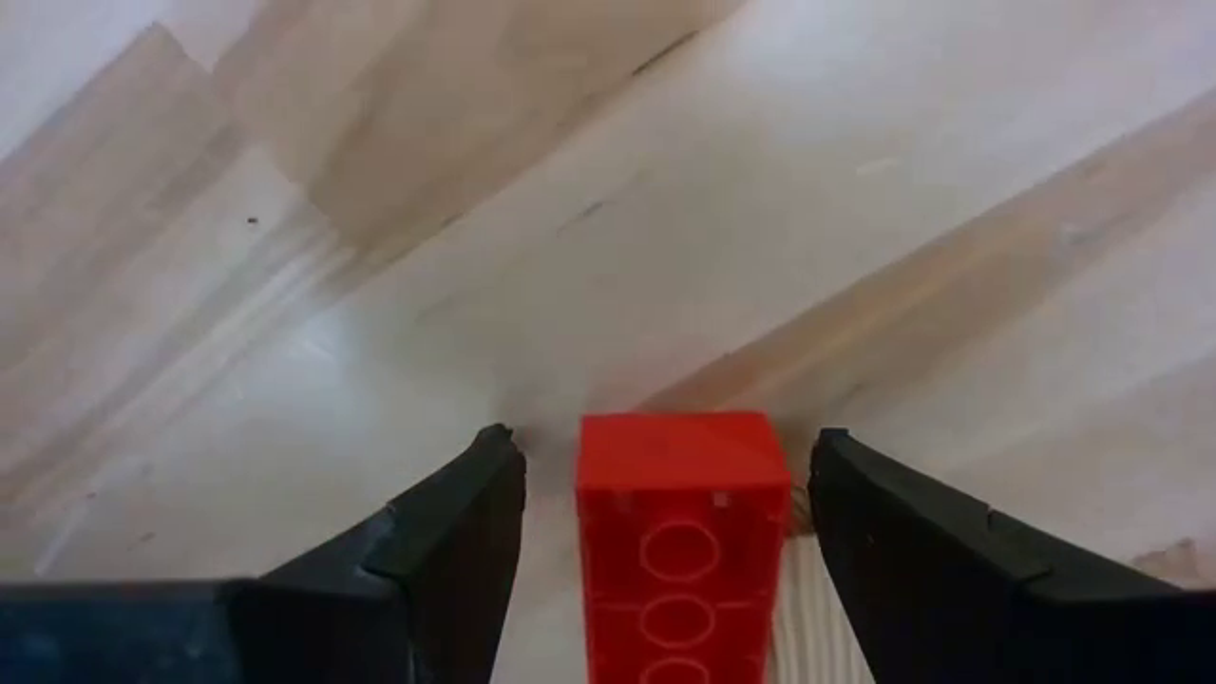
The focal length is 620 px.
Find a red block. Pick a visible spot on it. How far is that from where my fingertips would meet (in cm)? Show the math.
Where the fingertips would meet: pixel (670, 455), depth ~ 11.0 cm
Red block: pixel (679, 542), depth ~ 9.3 cm
Ahead = object depth - fingertip depth = 9.3 - 11.0 = -1.7 cm
Right of the fingertips ~ 0.0 cm
Down from the fingertips ~ 1.0 cm
Distance = sqrt(ahead**2 + right**2 + down**2) = sqrt((-1.7)**2 + 0.0**2 + 1.0**2) = 2.0 cm
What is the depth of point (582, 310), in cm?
10.4
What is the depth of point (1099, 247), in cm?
10.0
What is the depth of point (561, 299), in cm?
10.3
